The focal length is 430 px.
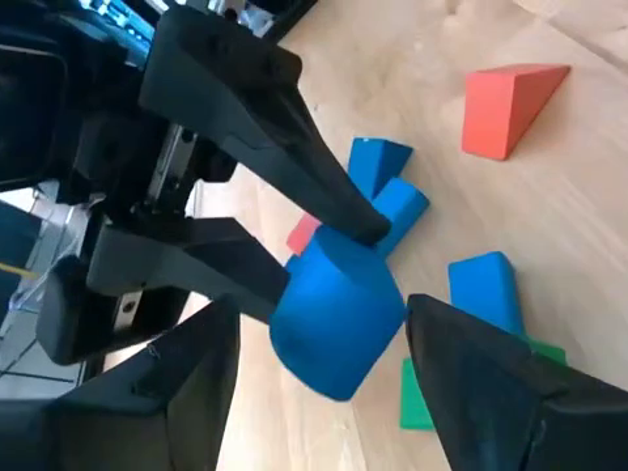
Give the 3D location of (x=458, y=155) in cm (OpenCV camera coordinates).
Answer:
(8.2, -4.6, 24.8)

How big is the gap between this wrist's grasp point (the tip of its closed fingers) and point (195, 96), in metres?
0.071

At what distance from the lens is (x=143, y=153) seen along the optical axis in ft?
0.499

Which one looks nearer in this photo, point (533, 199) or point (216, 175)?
point (216, 175)

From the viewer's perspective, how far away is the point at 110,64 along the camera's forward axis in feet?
0.435

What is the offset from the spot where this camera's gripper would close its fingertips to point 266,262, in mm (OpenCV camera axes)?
(-21, -10, 43)

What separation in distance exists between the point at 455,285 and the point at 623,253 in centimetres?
6.3

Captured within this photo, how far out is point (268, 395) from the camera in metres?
0.264

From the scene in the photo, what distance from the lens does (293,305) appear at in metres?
0.102

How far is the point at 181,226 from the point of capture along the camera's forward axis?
0.511ft

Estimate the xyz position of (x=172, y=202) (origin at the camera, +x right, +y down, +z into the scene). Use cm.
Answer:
(-5.5, -1.3, 16.2)

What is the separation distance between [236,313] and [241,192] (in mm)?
332

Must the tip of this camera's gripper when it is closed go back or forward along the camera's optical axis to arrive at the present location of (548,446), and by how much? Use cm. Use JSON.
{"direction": "back", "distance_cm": 4.9}

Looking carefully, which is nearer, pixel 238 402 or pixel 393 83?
pixel 238 402

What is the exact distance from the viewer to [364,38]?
1.249 feet

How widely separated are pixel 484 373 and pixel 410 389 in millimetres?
114

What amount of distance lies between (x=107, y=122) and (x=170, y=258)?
0.051m

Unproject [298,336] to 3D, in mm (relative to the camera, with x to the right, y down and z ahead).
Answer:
(-4, 24, 99)

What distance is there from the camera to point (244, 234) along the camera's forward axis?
0.169m

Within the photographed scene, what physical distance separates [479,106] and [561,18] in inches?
2.85

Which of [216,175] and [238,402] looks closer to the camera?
[216,175]

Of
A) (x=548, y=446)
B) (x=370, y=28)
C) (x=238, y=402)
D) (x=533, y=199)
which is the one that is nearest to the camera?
(x=548, y=446)

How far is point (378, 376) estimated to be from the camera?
0.716 feet

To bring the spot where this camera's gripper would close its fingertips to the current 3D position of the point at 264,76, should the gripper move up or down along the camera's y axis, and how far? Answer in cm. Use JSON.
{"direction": "up", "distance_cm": 7.3}

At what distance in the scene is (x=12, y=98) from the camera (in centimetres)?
11.7

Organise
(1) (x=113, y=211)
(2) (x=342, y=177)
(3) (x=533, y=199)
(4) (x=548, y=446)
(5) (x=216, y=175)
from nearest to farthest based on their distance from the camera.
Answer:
(4) (x=548, y=446), (2) (x=342, y=177), (1) (x=113, y=211), (5) (x=216, y=175), (3) (x=533, y=199)

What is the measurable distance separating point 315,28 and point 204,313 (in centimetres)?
44.9
